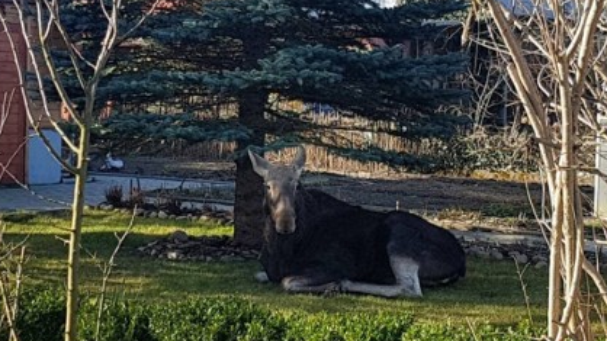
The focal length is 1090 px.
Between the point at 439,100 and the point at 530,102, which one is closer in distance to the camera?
the point at 530,102

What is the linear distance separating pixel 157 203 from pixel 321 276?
665 centimetres

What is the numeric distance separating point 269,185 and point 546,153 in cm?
737

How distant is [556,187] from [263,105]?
980 centimetres

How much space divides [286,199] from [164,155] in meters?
19.2

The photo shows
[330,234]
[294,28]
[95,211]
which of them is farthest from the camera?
[95,211]

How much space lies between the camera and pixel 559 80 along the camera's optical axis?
287cm

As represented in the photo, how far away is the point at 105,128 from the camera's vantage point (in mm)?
12051

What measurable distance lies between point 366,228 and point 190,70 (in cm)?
342

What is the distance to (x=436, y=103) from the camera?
1241cm

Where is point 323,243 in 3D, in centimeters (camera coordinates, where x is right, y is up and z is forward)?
(19, -71, 1073)

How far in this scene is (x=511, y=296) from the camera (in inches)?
413

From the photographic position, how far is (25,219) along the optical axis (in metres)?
15.0

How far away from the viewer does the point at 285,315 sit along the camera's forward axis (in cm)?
740

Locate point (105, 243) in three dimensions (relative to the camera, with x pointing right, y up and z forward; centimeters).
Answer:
(-239, -88, 1329)

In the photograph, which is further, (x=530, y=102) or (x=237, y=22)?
(x=237, y=22)

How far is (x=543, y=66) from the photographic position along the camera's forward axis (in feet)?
12.2

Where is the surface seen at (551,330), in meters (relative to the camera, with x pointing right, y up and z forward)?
(0.70, -0.45, 3.07)

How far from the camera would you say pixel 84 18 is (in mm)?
12390

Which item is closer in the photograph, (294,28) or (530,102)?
(530,102)

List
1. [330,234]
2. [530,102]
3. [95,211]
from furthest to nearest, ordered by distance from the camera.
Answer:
[95,211], [330,234], [530,102]

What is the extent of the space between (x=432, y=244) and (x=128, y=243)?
425 centimetres

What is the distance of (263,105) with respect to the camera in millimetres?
12792
